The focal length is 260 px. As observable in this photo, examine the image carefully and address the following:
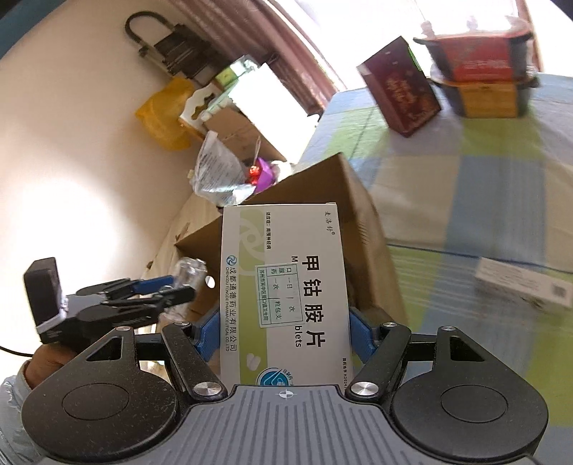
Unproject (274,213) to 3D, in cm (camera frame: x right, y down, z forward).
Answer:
(-0.6, -1.8, 14.1)

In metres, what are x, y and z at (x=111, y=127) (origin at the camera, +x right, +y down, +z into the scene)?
(-1.039, -0.720, 1.236)

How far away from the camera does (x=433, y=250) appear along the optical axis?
1.020 ft

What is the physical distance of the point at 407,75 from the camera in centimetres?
34.4

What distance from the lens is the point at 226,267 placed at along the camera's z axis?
0.131 m

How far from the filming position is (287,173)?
110.7 cm

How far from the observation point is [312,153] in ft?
1.892

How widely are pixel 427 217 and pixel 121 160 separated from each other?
161.6 cm

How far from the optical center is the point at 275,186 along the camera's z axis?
362 millimetres

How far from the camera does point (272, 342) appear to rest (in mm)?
119

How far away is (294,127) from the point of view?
1.307 m

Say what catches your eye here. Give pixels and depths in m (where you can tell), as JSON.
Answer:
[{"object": "white packet", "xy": [523, 286]}, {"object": "white medicine carton", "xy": [287, 297], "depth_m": 0.126}]

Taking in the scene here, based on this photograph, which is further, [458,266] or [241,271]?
[458,266]

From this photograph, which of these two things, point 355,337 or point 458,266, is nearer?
point 355,337

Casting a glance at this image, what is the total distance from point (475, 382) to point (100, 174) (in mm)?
1718

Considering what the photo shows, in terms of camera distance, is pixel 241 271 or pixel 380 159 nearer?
pixel 241 271

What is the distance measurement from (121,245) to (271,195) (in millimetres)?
1435

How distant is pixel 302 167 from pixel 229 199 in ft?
2.278
